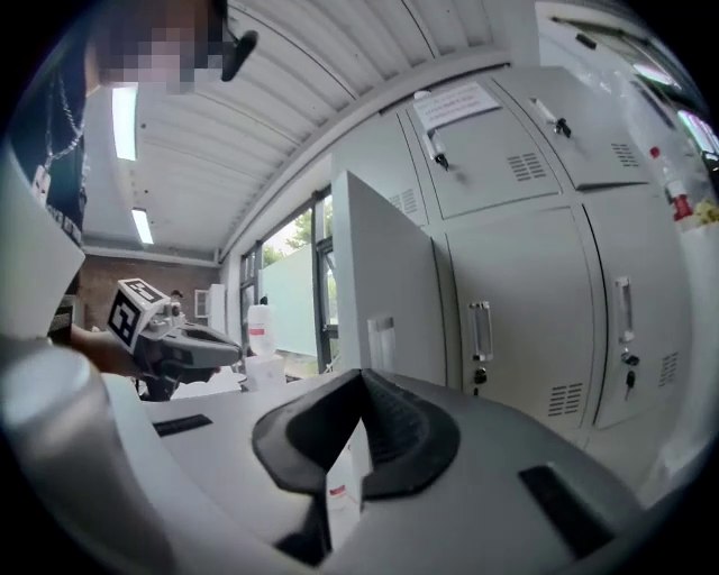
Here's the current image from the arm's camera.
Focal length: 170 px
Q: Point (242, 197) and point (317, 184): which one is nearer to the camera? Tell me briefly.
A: Going with point (317, 184).
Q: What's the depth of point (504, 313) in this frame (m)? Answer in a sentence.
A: That's 0.25 m.
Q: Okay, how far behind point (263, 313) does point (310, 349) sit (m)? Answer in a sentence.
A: Point (310, 349) is 0.34 m farther back.
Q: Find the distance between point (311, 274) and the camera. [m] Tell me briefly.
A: About 1.78 m from the camera.
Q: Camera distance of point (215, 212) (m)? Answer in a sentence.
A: That's 2.13 m.
